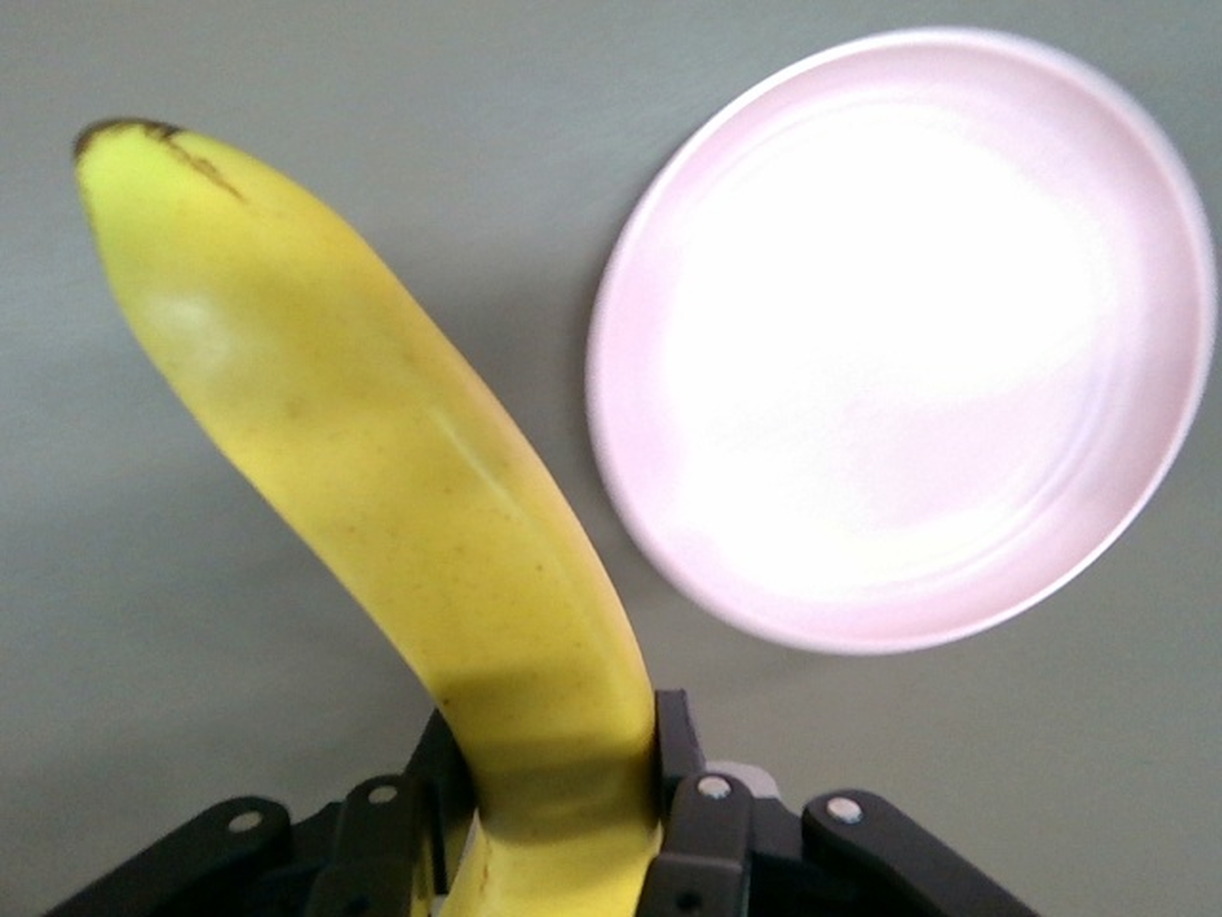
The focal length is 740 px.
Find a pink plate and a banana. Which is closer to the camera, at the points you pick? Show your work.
Pink plate: at (902, 335), depth ≈ 24.7 cm
Banana: at (312, 367), depth ≈ 9.6 cm
Comparison: 9.6 < 24.7
Closer: banana
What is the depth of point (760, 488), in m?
0.260
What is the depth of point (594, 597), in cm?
11.7
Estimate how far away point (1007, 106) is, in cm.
22.2
